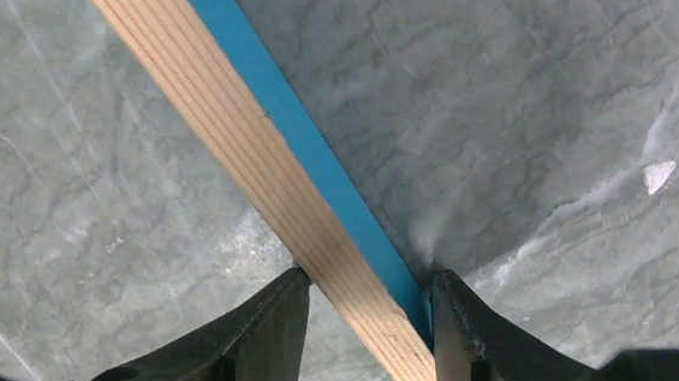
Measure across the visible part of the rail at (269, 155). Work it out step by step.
Physical size ≈ 2.3 cm
Endpoints: (236, 182), (313, 121)
Size in pixels = √((313 − 236)² + (182 − 121)²) = 98 px
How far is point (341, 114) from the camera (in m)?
0.123
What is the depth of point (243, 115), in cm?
11.1
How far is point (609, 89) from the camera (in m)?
0.119
